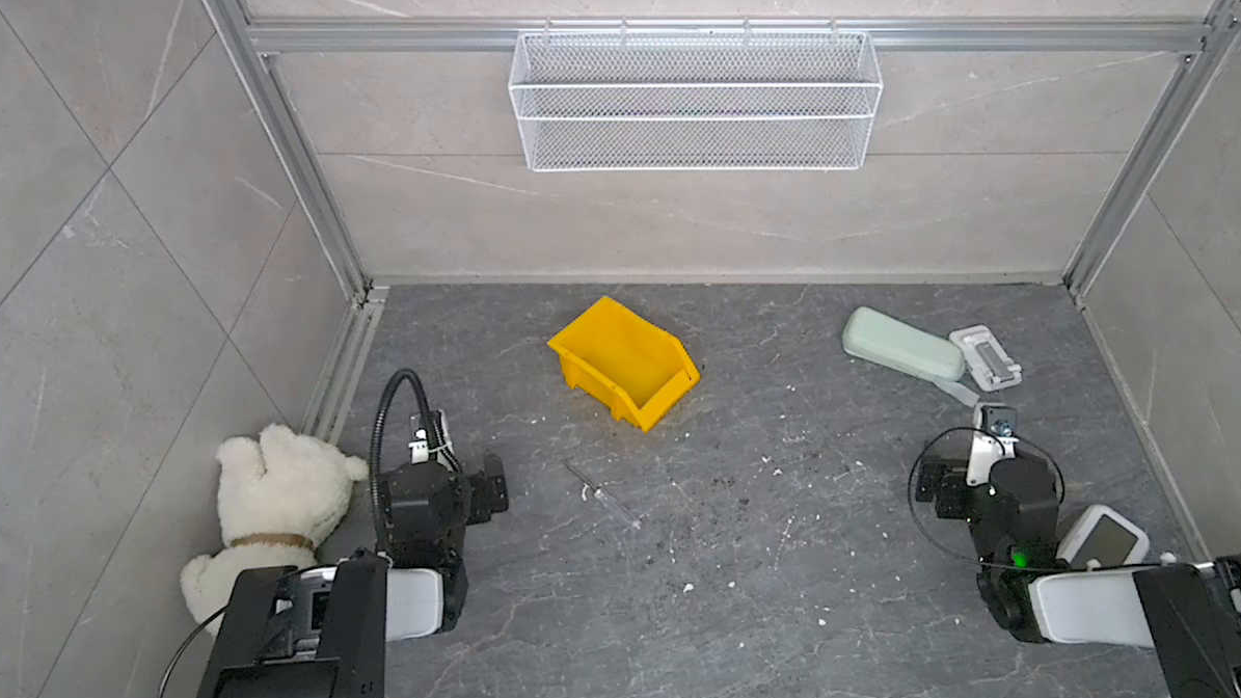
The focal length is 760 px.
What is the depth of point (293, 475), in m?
0.901
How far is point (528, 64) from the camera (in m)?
0.943
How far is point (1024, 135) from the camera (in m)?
1.071
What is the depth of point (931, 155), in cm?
109.1
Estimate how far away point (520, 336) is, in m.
1.170
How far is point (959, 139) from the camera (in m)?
1.073
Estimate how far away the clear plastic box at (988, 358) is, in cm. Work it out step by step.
Edges: (966, 326), (1009, 390)
Real size ≈ 11.2 cm
Size in pixels = sqrt((1009 - 966)^2 + (390 - 326)^2) = 77 px
Distance from the camera = focal length * real size / size in pixels = 760 * 11.2 / 77 = 110.5 cm
